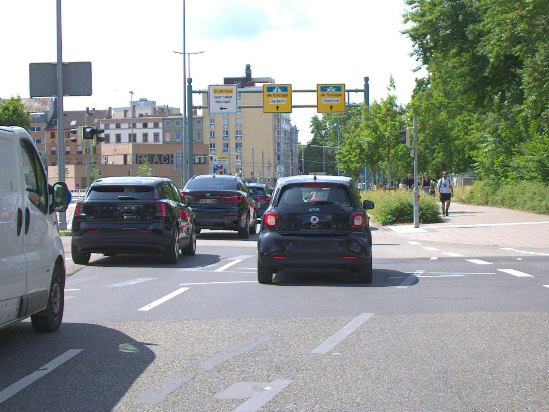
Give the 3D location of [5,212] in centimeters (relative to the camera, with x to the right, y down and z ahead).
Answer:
(-209, 5, 914)

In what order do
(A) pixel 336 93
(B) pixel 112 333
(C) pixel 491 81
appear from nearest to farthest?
(B) pixel 112 333 < (C) pixel 491 81 < (A) pixel 336 93

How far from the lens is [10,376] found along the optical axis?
892 cm

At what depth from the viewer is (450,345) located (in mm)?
10643

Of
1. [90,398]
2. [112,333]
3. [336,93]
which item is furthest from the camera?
[336,93]

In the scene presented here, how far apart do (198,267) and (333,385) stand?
11147 mm

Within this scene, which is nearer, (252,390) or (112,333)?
(252,390)

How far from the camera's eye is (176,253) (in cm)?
2006

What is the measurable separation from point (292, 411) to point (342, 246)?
8.22 metres

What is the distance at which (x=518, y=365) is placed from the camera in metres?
9.65

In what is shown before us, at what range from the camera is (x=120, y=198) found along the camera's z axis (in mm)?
19728

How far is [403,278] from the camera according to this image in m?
17.4

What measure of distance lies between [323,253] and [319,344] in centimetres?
555

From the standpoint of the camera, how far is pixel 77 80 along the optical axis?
33.2 m

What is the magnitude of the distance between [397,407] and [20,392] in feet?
8.65

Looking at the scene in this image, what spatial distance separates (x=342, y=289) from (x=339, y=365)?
20.2ft

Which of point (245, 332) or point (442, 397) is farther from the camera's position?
point (245, 332)

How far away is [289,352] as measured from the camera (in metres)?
10.1

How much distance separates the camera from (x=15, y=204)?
371 inches

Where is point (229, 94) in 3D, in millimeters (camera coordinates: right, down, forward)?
(-2699, -6674, 70877)

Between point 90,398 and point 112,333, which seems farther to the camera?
point 112,333

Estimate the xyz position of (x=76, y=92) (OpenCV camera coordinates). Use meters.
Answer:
(-5.58, -3.18, 33.16)

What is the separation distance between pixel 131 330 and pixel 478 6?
48.5m
